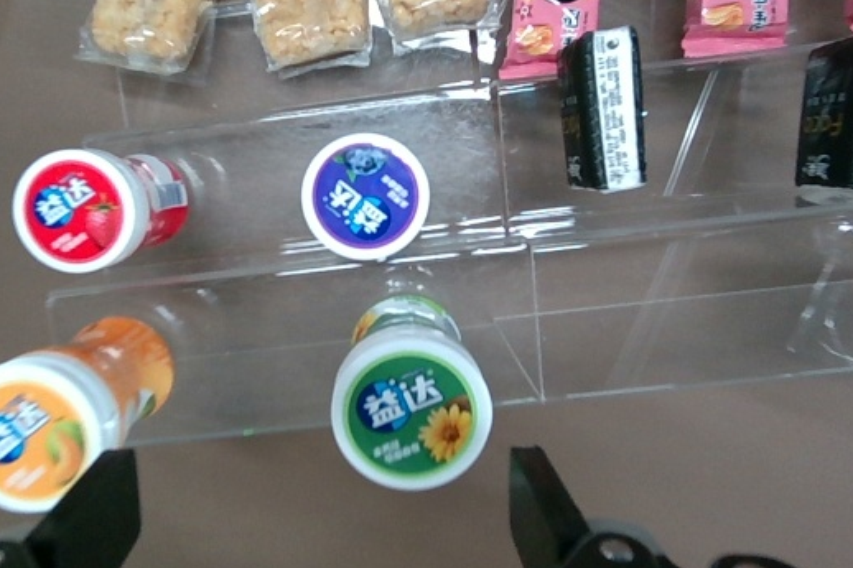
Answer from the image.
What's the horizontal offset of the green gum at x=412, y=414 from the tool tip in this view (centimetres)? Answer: About 2.4cm right, I think.
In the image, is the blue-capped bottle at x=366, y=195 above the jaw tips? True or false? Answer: True.
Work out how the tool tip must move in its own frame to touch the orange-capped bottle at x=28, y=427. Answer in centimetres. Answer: The gripper should go 10.9cm left, 2.1cm down and 6.1cm forward.
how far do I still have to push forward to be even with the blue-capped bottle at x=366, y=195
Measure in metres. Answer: It's 0.123m.
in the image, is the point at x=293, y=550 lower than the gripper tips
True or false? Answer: True.
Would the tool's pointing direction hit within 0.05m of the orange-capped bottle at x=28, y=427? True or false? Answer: false
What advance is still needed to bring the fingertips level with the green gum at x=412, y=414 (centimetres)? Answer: 5.9cm from the fingertips.
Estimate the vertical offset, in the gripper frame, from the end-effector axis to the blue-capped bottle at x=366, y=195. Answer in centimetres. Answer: The TCP, moving up or down in the gripper frame to center on the blue-capped bottle at x=366, y=195, needs to go 5.6cm up.
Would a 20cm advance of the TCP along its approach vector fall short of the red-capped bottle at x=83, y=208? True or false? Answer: false
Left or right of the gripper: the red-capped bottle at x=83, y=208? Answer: Hmm, left.
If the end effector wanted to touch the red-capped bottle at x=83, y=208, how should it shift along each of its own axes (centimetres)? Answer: Using the gripper's own axes, the move from the fingertips to the red-capped bottle at x=83, y=208 is 11.5cm left, 5.0cm up and 12.6cm forward.
